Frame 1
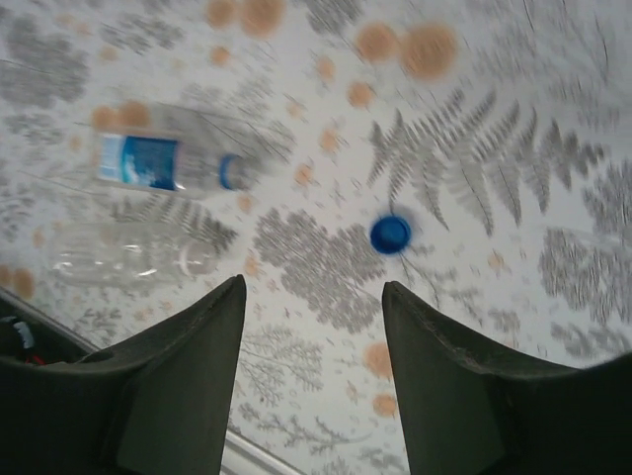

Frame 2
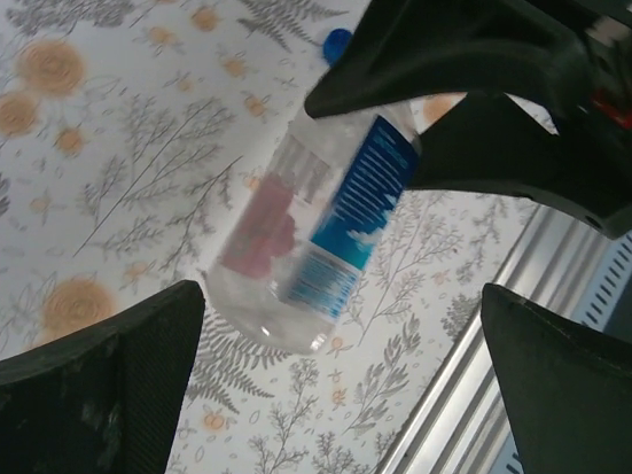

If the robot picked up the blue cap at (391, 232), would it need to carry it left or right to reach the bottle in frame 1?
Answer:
Left
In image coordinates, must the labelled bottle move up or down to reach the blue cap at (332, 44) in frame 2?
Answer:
Up
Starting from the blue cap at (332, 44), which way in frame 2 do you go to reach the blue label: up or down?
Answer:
Down
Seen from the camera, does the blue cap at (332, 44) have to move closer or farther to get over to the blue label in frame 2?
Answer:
Closer
